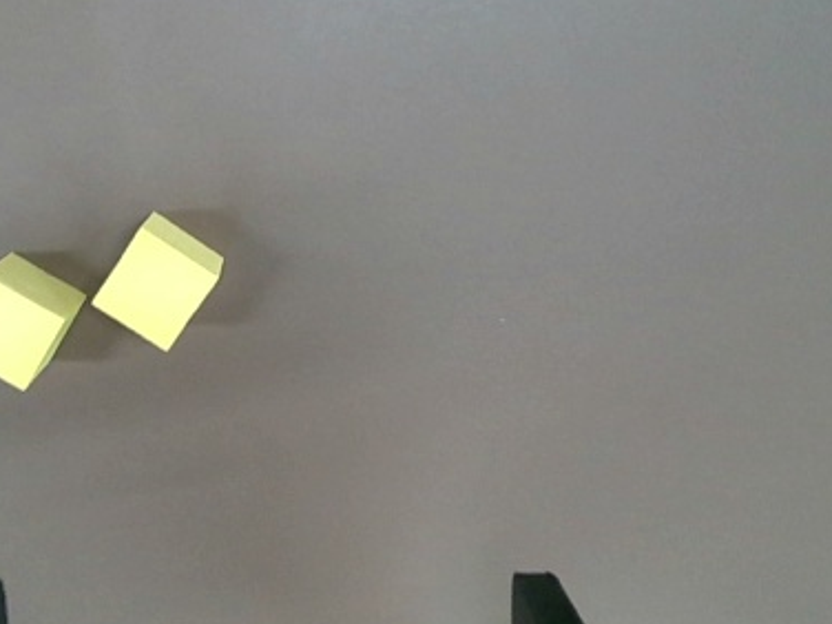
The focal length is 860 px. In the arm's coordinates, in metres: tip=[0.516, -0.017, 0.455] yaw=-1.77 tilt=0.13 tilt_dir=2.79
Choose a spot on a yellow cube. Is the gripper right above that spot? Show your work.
Yellow cube: pixel (18, 310)
Going straight down, the gripper lands at: (307, 208)
Offset right in the image ≈ -0.190 m
Offset up in the image ≈ -0.057 m
Image right, in the arm's axes = (cos(yaw), sin(yaw)) = (cos(-1.77), sin(-1.77)) = (-0.198, -0.980)
Image up, in the arm's axes = (-sin(yaw), cos(yaw)) = (0.980, -0.198)
Move = offset right × image right + offset up × image up = -0.190 × (-0.198, -0.980) + (-0.057) × (0.980, -0.198) = (-0.018, 0.197) m
Target = tip + move = (0.516, -0.017) + (-0.018, 0.197) = (0.498, 0.180) m
Distance to move = √((-0.018)² + 0.197²) = 0.198 m
Lined up (within 0.02 m)? 0.198 ≥ 0.02, so no
